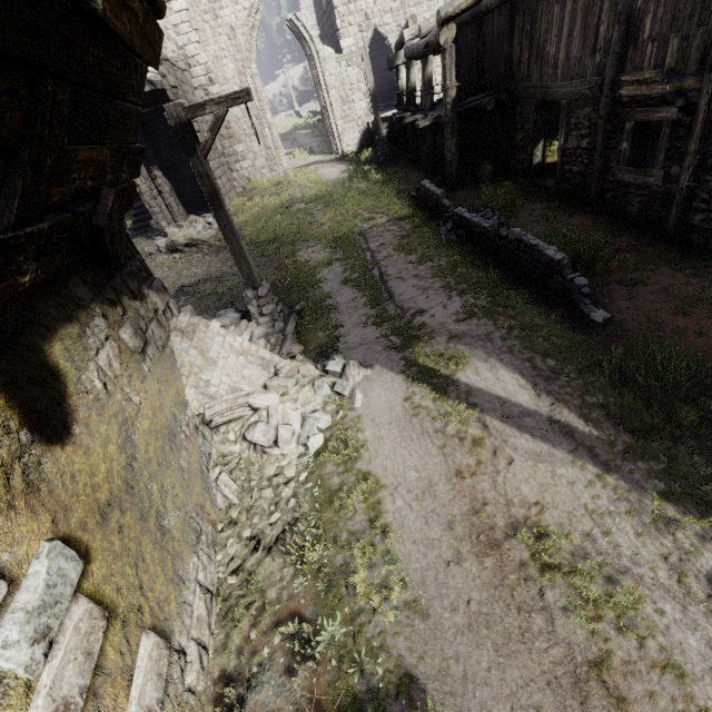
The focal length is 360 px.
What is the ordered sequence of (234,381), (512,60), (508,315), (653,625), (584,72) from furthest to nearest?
1. (512,60)
2. (584,72)
3. (508,315)
4. (234,381)
5. (653,625)

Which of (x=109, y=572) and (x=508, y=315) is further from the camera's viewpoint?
(x=508, y=315)

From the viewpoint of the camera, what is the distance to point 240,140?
68.0ft

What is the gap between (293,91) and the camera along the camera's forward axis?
49906mm

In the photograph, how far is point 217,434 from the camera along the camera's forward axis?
6352 millimetres

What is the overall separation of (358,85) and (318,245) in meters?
14.6

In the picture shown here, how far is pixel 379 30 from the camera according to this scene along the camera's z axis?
64.1 ft

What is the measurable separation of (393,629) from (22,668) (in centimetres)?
298

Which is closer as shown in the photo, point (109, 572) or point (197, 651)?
point (109, 572)

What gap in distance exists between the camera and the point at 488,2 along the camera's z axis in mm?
11734

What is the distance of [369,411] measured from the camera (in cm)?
587

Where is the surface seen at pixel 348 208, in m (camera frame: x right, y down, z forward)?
(-0.28, -5.64, 13.62)

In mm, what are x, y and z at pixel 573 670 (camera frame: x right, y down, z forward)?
(1887, 2726, 3088)

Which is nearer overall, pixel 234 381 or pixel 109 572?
pixel 109 572

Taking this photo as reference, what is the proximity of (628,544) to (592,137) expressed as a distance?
9888mm

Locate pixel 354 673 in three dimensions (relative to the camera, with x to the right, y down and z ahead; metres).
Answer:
(-0.02, 3.11, 3.49)

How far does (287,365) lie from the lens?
683 cm

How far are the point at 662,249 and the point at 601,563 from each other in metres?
6.95

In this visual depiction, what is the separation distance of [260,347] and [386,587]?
484 cm

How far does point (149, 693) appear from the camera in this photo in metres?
2.87

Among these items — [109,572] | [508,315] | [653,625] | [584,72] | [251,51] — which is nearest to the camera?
[109,572]

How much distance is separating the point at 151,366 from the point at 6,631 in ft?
11.1

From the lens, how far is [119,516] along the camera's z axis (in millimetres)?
3332
